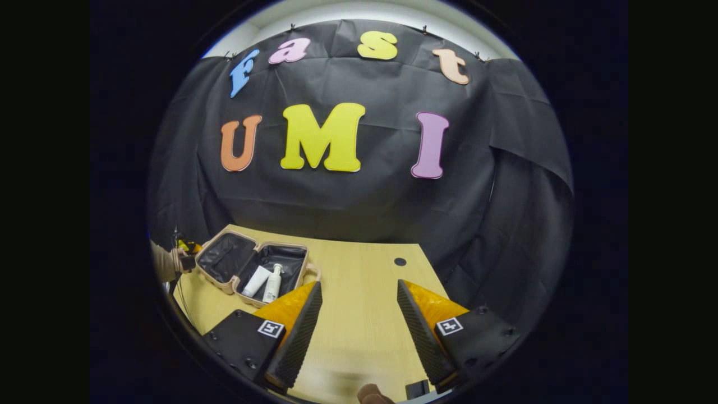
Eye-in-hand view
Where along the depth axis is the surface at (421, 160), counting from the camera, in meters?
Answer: around 0.717 meters
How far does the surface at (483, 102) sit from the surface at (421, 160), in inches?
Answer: around 23.0 inches
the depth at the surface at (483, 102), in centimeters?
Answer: around 60.6 centimeters
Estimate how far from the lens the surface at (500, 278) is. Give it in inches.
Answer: around 29.8 inches
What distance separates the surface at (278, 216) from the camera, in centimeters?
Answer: around 83.9 centimeters
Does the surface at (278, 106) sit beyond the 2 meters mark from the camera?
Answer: no
